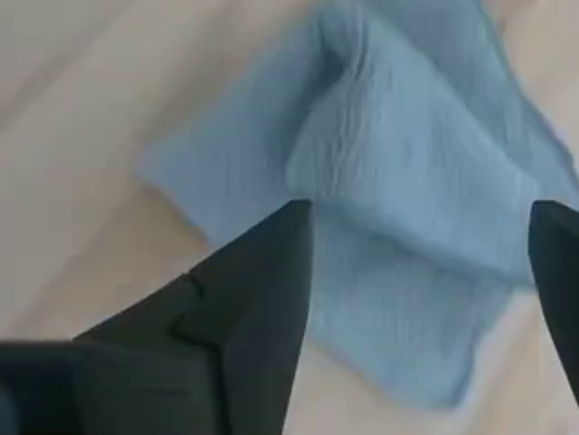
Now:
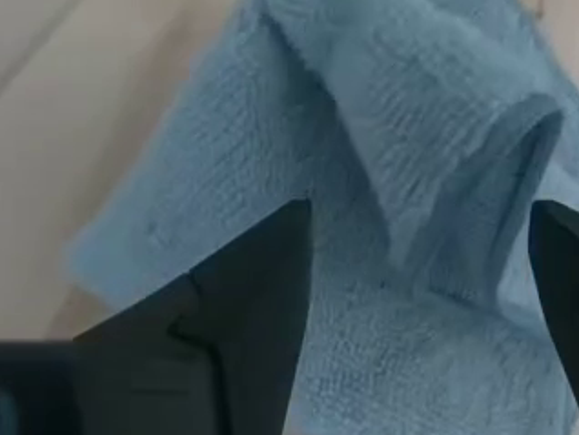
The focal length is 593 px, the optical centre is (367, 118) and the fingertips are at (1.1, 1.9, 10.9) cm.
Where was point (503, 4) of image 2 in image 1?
[479, 19]
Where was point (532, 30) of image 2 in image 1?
[497, 40]
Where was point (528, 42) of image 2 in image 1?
[493, 50]
